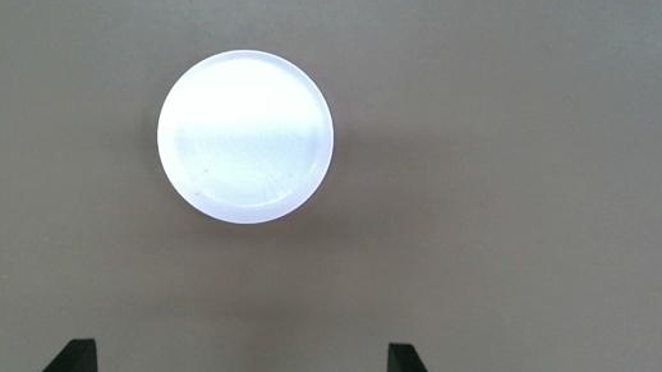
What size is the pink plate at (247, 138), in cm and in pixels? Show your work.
Actual size ≈ 18.6 cm
Edge pixels: (157, 136), (334, 136)
Apparent size = 334 − 157 = 177 px
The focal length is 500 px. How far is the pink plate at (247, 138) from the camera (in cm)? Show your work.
Distance = focal length × actual size ÷ apparent size = 500 × 18.6 ÷ 177 = 52.5 cm
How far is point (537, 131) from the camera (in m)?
0.54
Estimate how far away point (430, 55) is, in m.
0.52
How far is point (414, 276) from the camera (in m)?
0.58
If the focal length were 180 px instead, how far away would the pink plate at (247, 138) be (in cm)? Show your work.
Distance = focal length × actual size ÷ apparent size = 180 × 18.6 ÷ 177 = 18.9 cm
